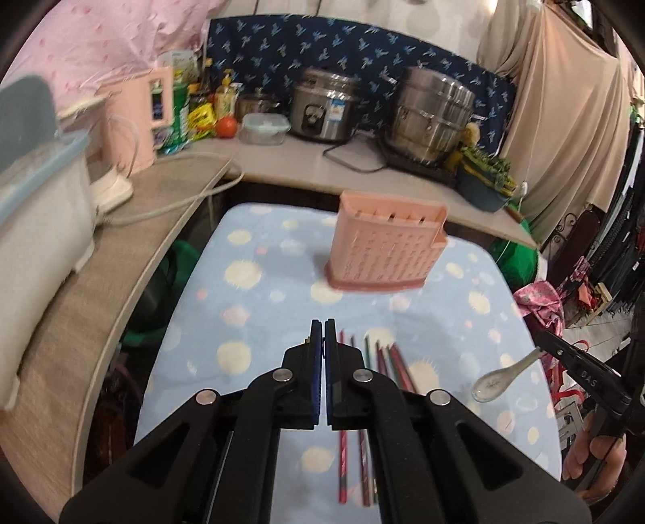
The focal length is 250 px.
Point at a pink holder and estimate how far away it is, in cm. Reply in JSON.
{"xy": [385, 252], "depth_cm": 35.0}
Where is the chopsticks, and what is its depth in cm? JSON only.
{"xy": [387, 363], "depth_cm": 31.5}
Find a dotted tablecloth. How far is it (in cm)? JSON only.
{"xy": [250, 343], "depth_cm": 30.6}
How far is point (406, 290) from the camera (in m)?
0.420
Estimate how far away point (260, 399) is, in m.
0.065
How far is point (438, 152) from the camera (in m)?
0.702
